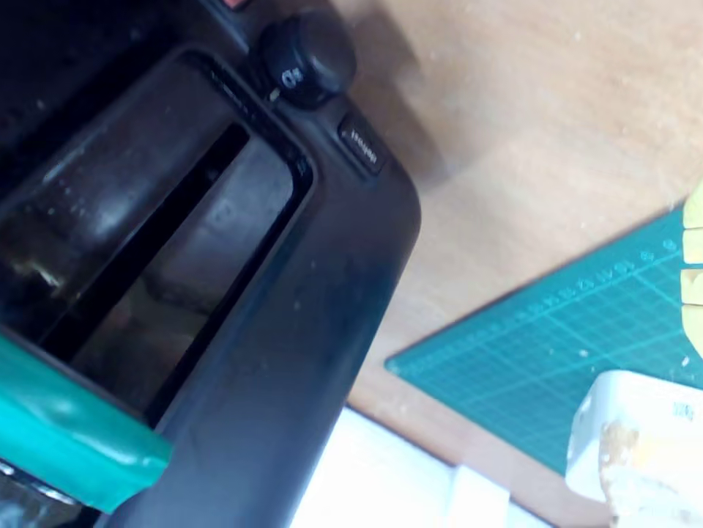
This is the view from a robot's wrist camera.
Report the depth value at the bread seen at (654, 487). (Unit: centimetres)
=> approximately 33.1 centimetres
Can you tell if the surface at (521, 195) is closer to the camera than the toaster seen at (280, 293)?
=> nope
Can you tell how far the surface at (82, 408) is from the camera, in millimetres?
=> approximately 131 millimetres
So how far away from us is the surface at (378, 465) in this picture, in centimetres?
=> approximately 62.2 centimetres
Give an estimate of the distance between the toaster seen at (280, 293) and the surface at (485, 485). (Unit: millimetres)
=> approximately 546 millimetres
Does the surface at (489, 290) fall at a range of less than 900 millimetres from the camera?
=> yep
